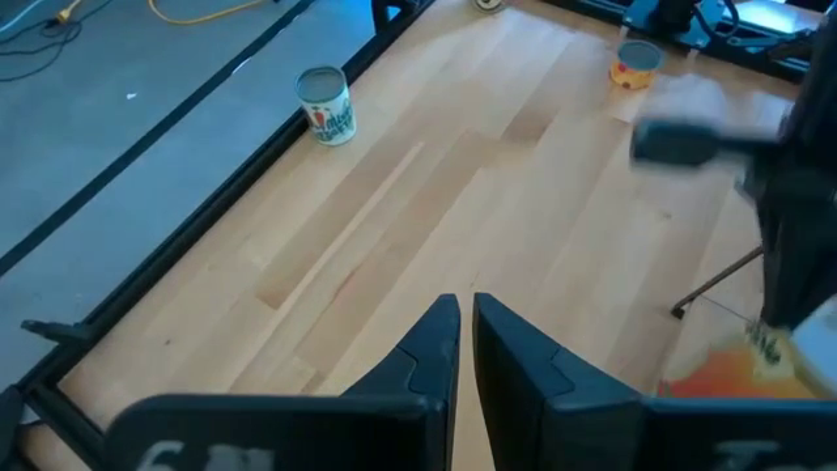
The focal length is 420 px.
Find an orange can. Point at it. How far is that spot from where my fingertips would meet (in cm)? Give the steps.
Where the fingertips would meet: at (461, 313), depth ~ 11.0 cm
Orange can: at (637, 63), depth ~ 59.7 cm
Forward = object depth - fingertip depth = 59.7 - 11.0 = 48.7 cm
Right of the fingertips ~ 29.6 cm
Down from the fingertips ~ -26.9 cm
Straight-line distance = sqrt(forward**2 + right**2 + down**2) = sqrt(48.7**2 + 29.6**2 + (-26.9)**2) = 63.0 cm
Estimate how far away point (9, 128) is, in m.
1.84
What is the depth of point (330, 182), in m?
0.56
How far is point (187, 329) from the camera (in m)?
0.47
